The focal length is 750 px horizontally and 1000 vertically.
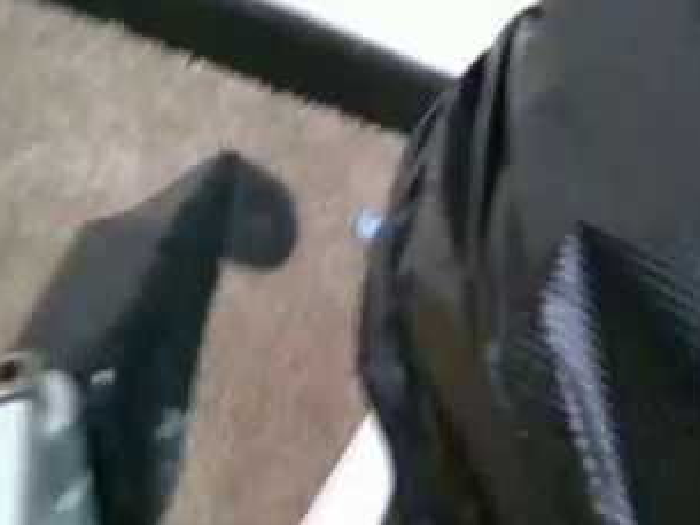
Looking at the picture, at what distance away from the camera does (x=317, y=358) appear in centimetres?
46.8

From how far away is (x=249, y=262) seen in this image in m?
0.48

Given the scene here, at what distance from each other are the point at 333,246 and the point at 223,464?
0.458 ft

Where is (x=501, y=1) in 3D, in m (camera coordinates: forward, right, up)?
(0.488, 0.102, 0.132)

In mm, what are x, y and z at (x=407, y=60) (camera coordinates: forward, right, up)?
(522, 41, 108)

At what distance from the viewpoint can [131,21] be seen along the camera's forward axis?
1.598ft

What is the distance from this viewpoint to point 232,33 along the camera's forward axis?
0.50 metres

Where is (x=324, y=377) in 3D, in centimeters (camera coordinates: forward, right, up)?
(46.4, -1.5, -5.3)

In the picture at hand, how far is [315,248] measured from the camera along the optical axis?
1.639ft

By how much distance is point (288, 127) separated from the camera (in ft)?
1.70

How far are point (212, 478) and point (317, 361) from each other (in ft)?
0.29

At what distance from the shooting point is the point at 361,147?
537 millimetres

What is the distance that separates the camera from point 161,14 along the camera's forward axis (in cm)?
48.5

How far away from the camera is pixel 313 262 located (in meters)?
0.49
